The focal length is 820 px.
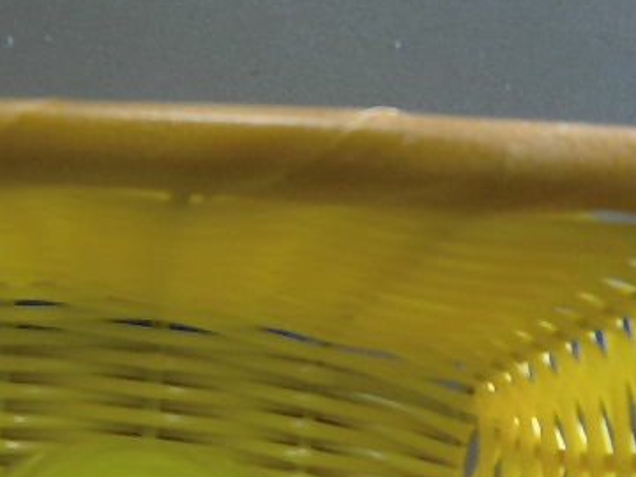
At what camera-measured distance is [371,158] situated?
10.8 centimetres

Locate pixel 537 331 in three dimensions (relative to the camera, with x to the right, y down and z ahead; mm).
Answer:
(38, 16, 145)

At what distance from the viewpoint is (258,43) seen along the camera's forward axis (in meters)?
0.17

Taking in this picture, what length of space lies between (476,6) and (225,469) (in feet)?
0.35

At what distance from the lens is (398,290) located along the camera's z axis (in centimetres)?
13.8

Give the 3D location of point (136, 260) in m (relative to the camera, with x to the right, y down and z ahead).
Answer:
(-0.030, 0.004, 0.134)

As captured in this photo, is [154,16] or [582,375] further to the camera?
[154,16]

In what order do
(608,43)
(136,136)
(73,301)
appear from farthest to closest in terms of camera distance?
(608,43) → (73,301) → (136,136)

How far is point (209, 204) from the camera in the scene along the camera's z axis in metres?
0.11

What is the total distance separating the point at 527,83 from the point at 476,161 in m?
0.07

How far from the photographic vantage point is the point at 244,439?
6.31 inches

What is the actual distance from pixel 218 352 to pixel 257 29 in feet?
0.22

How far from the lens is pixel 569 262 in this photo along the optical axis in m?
0.12

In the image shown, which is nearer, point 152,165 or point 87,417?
point 152,165

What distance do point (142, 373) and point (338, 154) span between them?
0.07 metres

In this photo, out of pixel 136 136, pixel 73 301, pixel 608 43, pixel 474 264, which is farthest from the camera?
pixel 608 43

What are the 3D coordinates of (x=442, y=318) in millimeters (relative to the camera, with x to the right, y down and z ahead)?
(22, 14, 147)

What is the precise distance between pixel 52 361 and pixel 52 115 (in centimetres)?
7.1

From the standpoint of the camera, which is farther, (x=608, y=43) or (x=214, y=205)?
(x=608, y=43)

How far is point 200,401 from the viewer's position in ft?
0.52

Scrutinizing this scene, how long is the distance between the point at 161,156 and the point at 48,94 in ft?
0.25

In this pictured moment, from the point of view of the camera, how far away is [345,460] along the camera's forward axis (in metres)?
0.16

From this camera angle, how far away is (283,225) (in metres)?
0.12
